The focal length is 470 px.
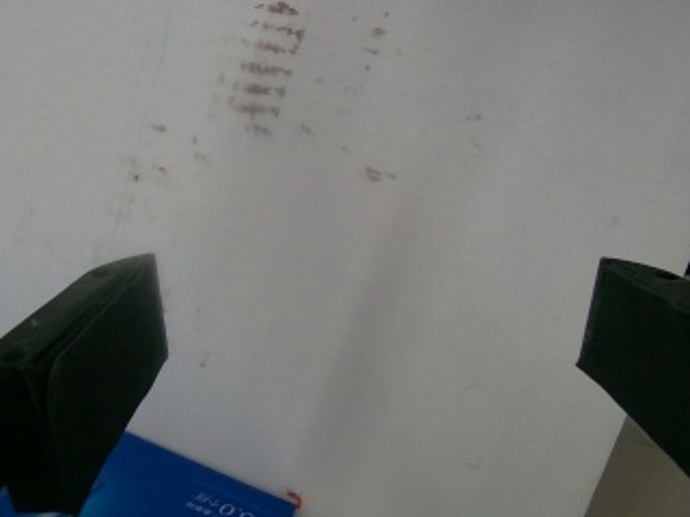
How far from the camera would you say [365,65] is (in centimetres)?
24.8

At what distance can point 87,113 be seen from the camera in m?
0.27

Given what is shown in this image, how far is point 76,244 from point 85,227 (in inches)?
0.47

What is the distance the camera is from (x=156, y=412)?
0.27 meters

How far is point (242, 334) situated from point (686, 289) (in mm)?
220

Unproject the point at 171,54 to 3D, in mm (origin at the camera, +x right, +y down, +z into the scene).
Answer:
(-98, -115, 260)

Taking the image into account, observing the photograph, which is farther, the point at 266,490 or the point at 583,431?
the point at 266,490

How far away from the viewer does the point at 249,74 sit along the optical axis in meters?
0.26

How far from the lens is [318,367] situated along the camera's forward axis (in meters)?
0.26

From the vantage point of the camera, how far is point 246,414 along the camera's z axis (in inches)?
10.41

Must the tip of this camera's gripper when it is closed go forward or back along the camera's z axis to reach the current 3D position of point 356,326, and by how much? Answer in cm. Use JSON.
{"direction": "forward", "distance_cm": 14.1}

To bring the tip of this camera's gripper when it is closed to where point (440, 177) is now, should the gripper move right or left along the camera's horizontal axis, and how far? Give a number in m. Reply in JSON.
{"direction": "right", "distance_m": 0.045}

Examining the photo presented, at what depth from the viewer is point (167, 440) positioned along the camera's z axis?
271 millimetres

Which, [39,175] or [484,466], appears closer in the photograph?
[484,466]

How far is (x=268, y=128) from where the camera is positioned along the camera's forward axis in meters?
0.26

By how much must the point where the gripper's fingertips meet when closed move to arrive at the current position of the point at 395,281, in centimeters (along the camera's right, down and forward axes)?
(2.2, 0.4, 13.8)

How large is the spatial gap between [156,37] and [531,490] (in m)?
0.32

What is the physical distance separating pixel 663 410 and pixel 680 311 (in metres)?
0.02

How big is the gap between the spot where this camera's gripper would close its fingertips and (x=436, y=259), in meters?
0.14

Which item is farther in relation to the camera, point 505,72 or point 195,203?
point 195,203

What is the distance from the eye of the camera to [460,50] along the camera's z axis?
24.3cm

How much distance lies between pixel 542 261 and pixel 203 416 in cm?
20.5

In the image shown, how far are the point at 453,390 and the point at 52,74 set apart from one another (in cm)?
29.3

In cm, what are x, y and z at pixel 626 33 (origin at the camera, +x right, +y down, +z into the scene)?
(13.8, -11.1, 23.4)

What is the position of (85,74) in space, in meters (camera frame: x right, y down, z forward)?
(-0.152, -0.108, 0.266)
